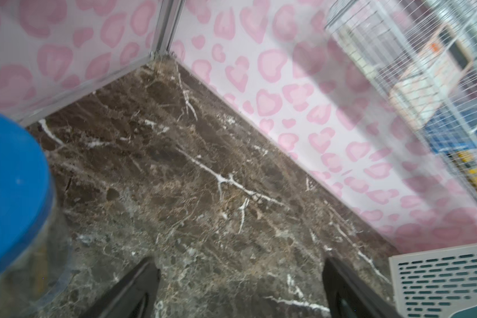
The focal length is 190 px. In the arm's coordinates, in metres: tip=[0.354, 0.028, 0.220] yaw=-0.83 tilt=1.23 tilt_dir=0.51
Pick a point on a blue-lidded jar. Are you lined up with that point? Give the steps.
Blue-lidded jar: at (22, 240)
Spot straight below the gripper: (149, 302)
Gap right in the picture ≈ -0.086 m
Gap up in the picture ≈ 0.002 m
Picture right, in the arm's axes = (cos(yaw), sin(yaw)) = (cos(-0.83), sin(-0.83)) = (0.675, -0.738)
Picture up, in the arm's axes = (-sin(yaw), cos(yaw)) = (0.738, 0.675)
Move = gap right × picture right + gap up × picture up = -0.086 × (0.675, -0.738) + 0.002 × (0.738, 0.675) = (-0.057, 0.065) m
New position = tip + move = (0.354, 0.028) + (-0.057, 0.065) = (0.297, 0.093) m
Distance to move = √((-0.057)² + 0.065²) = 0.086 m
Lined up (within 0.02 m)? 0.086 ≥ 0.02, so no
